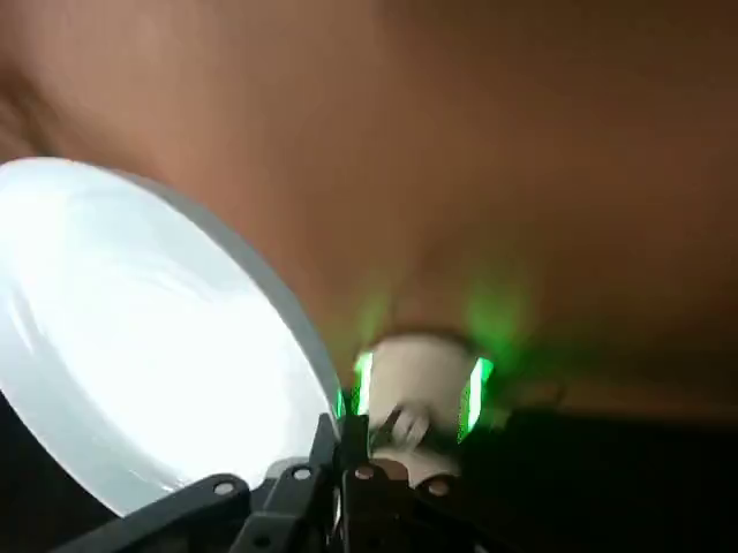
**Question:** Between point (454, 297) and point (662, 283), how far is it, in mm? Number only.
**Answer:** 204

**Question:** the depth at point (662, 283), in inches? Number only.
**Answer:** 17.1

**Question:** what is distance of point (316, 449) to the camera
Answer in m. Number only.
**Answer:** 0.122

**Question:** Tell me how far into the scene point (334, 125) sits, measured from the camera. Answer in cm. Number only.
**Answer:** 34.0

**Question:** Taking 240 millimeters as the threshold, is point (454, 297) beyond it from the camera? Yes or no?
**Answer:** yes

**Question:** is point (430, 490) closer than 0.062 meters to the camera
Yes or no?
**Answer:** no

